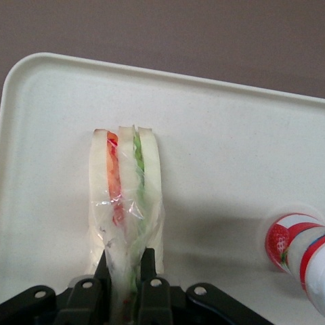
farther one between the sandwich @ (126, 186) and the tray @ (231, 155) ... tray
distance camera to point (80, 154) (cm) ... 21.8
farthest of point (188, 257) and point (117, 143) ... point (188, 257)
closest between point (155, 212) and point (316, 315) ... point (155, 212)
